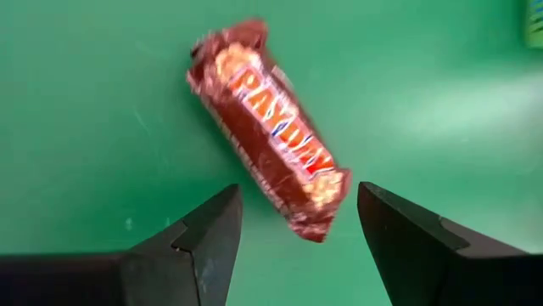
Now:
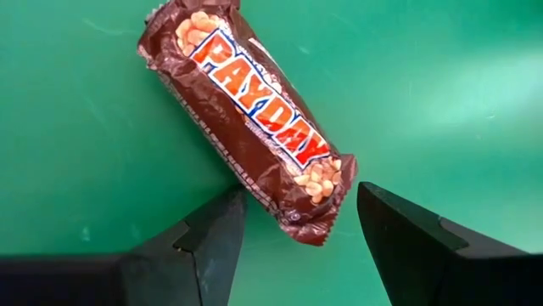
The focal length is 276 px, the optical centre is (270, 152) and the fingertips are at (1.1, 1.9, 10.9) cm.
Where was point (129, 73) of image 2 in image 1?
[168, 89]
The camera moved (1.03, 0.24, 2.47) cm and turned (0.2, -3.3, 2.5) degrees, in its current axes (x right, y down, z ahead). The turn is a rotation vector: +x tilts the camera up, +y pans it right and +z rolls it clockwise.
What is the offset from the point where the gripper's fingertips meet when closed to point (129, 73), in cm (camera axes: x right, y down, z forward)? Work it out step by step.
Same point in image 1: (168, 89)
Lens distortion: small
Without the rotation = (168, 89) rotated by (-0.2, 3.3, -2.5) degrees = (183, 95)
Disparity in x = 183 - 129 = 54 px
Pixels from centre = 183 - 270 = -87 px
Depth = (focal length × move right - pixels from centre × move ahead) / disparity = (276 × 1.03 - (-87) × 2.47) / 54 = (284.28 - (-214.89)) / 54 = 499.17 / 54 = 9.2 cm
Right of the camera = (x - centre x) × depth / focal length = (129 - 270) × 9.2 / 276 = -4.7 cm
Down from the camera = (y - centre y) × depth / focal length = (73 - 152) × 9.2 / 276 = -2.6 cm
Offset = (right, down, depth) - fingertips = (-4.7, -2.6, 9.2) - (1.1, 1.9, 10.9) = (-5.8, -4.5, -1.7) cm
Between the fingers? no
